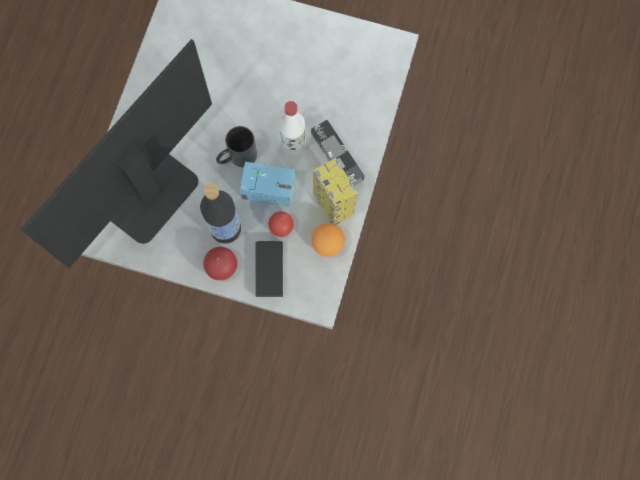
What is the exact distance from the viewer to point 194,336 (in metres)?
2.92

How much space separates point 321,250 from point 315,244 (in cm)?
2.0

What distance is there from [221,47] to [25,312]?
1312 millimetres

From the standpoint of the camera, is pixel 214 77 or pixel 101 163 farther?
pixel 214 77

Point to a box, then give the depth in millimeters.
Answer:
(337, 150), 2080 millimeters

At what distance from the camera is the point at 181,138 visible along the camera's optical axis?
2032mm

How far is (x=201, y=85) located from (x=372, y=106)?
45.9cm

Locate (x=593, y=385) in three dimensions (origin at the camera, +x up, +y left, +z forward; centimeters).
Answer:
(-49.7, -93.4, 288.6)

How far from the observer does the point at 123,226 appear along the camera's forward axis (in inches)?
80.82

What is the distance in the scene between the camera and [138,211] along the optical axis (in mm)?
2063

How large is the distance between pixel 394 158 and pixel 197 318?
91.5 cm

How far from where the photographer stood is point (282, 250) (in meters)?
2.02

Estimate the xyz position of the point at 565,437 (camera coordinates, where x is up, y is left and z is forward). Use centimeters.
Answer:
(-66.4, -82.6, 284.1)

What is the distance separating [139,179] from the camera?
1899 millimetres

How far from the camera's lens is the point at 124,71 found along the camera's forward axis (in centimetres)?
317.5

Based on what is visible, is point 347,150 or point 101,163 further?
point 347,150

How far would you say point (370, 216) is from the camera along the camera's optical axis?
3.04 m

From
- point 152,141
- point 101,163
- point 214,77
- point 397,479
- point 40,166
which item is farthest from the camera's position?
point 40,166
